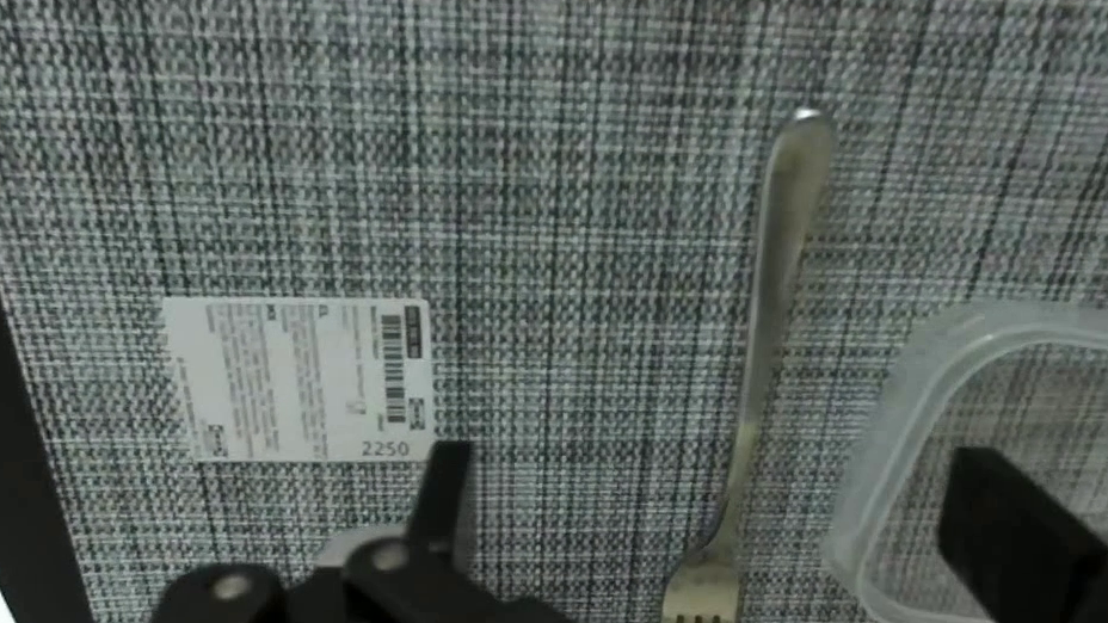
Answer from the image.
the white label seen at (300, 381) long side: 2.4in.
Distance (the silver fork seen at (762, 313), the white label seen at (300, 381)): 4.4in.
